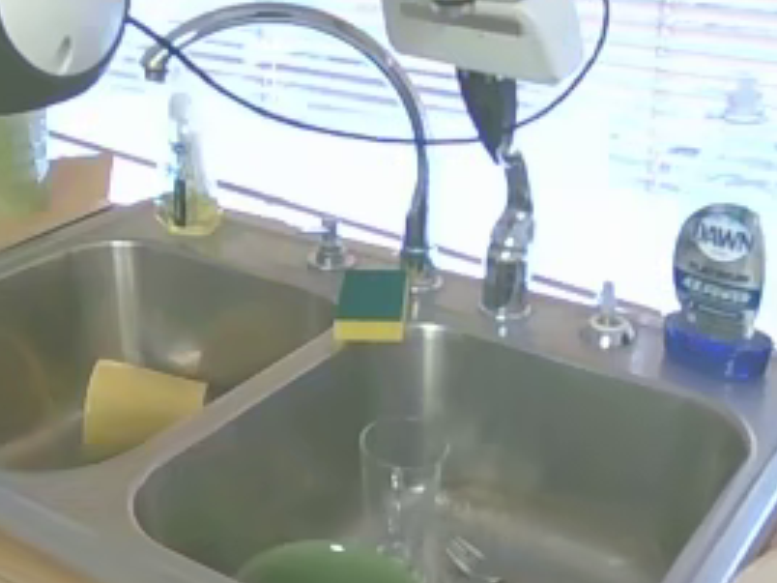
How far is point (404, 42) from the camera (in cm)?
99.3
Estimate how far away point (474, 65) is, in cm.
93.7
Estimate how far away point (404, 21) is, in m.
0.977
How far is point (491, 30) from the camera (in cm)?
89.9
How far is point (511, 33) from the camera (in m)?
0.883
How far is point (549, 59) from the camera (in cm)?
86.1
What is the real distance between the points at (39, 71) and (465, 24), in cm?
53.0
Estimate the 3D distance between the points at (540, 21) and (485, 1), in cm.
4.8
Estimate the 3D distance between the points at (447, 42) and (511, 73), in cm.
7.2
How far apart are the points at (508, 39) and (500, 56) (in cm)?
2.2
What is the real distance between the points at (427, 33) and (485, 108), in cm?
8.0
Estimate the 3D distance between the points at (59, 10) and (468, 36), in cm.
52.9
